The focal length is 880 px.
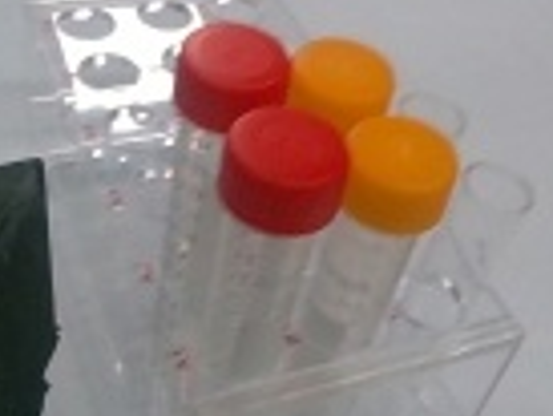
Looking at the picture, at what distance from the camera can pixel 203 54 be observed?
154 millimetres

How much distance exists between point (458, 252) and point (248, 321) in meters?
0.05

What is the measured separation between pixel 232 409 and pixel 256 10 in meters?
0.14

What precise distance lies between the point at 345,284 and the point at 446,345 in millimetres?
37

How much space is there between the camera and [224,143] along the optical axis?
0.506 ft

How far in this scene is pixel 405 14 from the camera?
1.382ft

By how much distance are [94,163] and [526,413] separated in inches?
5.91

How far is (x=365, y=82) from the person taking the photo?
0.17 metres

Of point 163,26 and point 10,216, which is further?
point 163,26

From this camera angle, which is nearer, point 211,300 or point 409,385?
point 211,300

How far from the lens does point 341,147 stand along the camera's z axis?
149 mm

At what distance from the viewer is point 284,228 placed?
15.2cm

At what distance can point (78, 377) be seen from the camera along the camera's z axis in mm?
252

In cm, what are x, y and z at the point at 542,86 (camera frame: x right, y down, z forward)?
(11.9, -5.4, 39.6)

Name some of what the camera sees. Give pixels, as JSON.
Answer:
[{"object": "tubes", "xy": [260, 284]}, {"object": "clear rack", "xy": [304, 405]}]

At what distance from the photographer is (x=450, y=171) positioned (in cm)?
15.3

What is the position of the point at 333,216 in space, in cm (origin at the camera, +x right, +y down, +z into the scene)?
(1.0, 0.1, 15.5)
